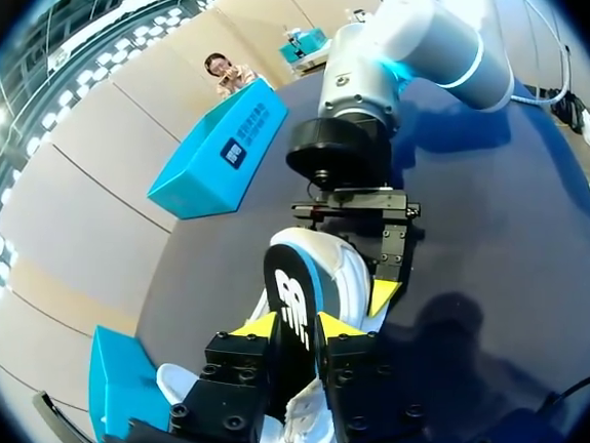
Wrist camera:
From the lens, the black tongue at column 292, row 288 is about 0.128m away.
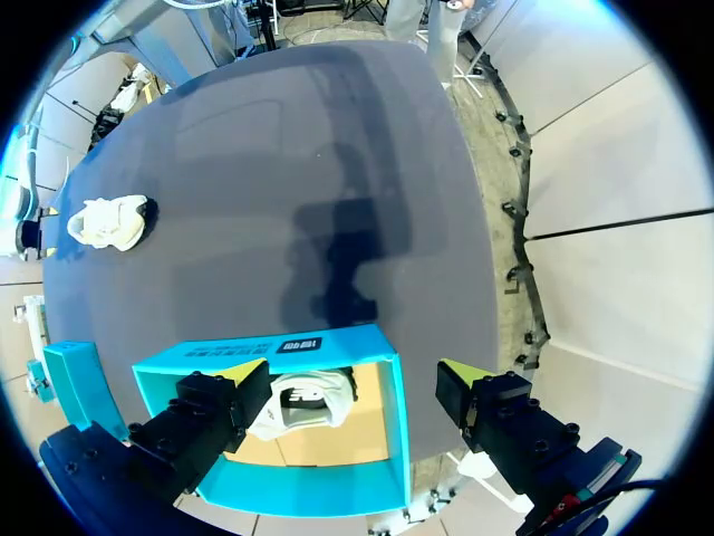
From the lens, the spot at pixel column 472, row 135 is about 1.194m away.
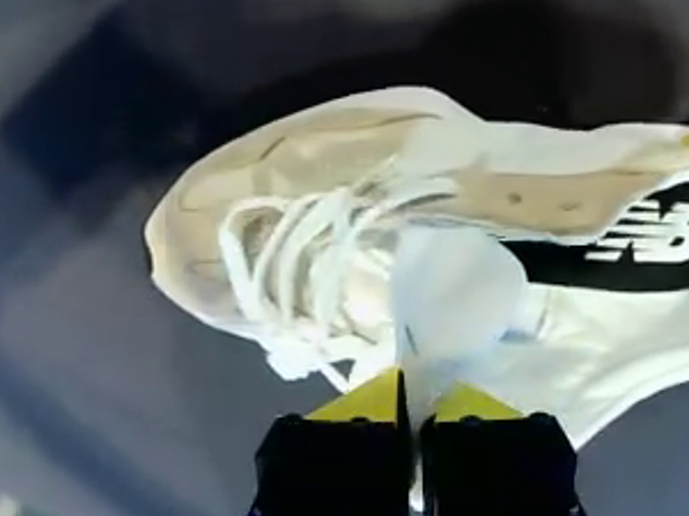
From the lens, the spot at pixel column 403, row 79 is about 0.208m away.
